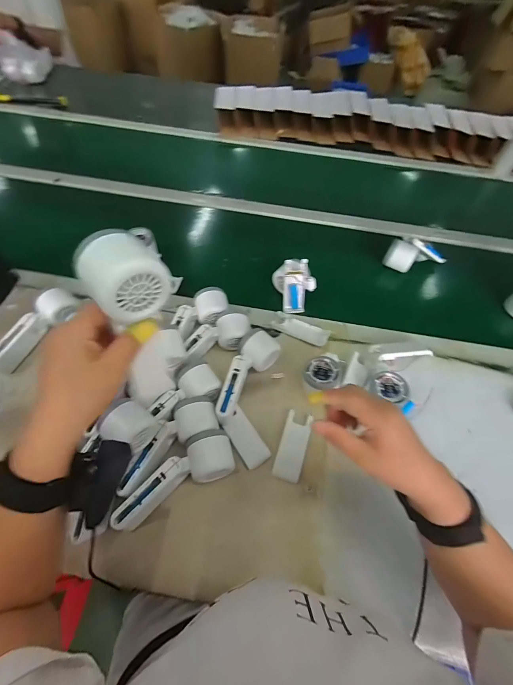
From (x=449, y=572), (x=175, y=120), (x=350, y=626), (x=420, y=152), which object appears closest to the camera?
(x=350, y=626)

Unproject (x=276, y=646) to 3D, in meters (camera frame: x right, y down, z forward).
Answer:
(0.014, 0.217, 0.213)

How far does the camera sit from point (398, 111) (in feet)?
2.898

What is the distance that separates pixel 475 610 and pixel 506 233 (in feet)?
3.205

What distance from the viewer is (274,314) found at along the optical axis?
580mm

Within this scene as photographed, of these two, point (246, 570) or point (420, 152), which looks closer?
point (246, 570)

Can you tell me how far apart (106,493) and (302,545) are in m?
0.252

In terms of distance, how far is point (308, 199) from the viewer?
1.324 metres

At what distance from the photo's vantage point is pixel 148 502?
37.3 centimetres

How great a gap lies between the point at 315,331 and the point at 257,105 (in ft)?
2.593

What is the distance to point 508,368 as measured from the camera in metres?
0.519

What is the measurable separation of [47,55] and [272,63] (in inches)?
53.18

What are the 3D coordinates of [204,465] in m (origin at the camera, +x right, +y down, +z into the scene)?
(-0.070, 0.165, 0.400)

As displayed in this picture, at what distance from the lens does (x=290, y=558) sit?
365 mm

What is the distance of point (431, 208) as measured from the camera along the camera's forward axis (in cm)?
103.1

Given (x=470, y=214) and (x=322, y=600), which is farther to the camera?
(x=470, y=214)

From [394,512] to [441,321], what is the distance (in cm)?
78.3

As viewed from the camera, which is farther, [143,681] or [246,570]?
[246,570]

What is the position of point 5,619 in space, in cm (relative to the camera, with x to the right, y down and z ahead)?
(-18.6, 20.4, 22.1)

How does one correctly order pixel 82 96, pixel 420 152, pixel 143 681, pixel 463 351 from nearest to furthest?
pixel 143 681 < pixel 463 351 < pixel 420 152 < pixel 82 96

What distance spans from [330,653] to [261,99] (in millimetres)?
1198

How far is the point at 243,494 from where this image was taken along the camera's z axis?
0.405 metres

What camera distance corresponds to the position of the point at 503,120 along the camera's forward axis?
32.87 inches
